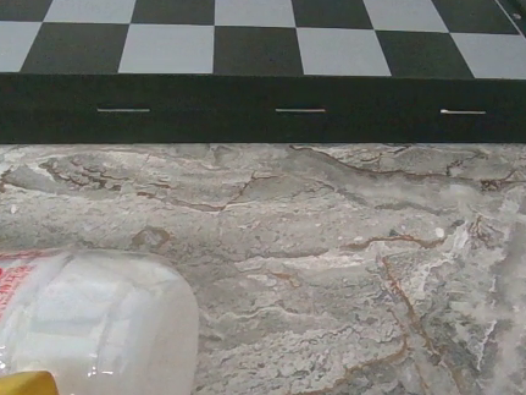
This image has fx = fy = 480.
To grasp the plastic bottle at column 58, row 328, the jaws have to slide left.
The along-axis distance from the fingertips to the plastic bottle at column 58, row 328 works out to 1.2 cm.
